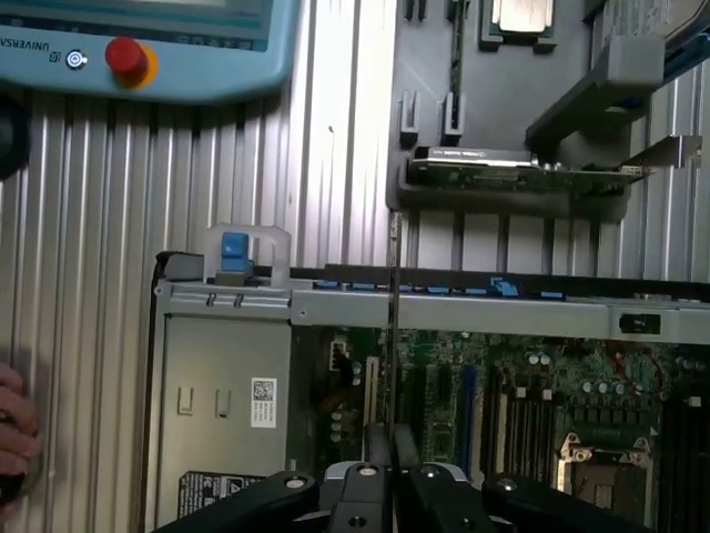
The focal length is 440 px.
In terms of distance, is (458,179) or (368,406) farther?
(368,406)

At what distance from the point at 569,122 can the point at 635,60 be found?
0.075 meters

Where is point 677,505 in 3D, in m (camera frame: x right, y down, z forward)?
(0.266, 0.193, 0.356)

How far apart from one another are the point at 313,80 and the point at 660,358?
38.2 centimetres

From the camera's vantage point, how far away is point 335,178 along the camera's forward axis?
15.36 inches

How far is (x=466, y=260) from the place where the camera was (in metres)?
0.387

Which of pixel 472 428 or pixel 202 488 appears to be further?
pixel 472 428

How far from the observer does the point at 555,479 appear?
1.185ft

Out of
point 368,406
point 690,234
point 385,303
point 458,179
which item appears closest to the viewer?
point 385,303

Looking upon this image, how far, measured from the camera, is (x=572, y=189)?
0.335 metres

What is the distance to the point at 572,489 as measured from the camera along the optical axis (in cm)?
36.1

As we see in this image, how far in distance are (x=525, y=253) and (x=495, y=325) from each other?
19.3 cm

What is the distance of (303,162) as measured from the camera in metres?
0.392

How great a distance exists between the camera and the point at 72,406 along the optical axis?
1.306 feet

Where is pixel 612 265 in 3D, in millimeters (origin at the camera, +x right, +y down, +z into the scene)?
(228, -5, 381)

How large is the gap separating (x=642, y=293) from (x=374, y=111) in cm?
27.6

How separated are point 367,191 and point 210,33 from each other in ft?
0.609

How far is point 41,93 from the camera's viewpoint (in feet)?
1.324

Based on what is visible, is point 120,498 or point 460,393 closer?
point 460,393

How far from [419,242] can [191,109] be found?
24.1cm

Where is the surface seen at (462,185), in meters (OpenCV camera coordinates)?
(0.086, -0.069, 0.349)

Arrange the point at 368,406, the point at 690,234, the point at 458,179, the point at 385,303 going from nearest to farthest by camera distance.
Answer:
the point at 385,303
the point at 458,179
the point at 368,406
the point at 690,234

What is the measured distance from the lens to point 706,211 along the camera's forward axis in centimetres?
37.8
